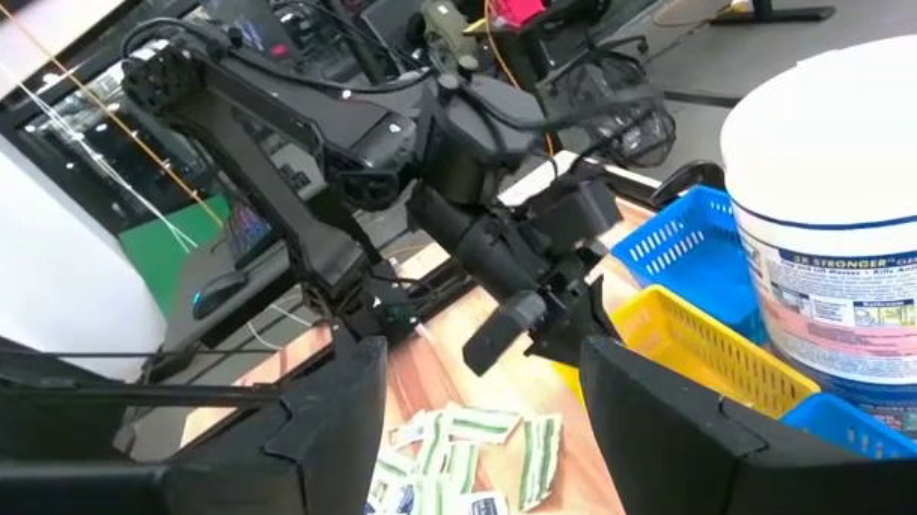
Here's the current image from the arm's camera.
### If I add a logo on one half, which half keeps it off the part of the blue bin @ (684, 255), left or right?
Left

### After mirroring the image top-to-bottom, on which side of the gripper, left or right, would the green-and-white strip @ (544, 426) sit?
Right

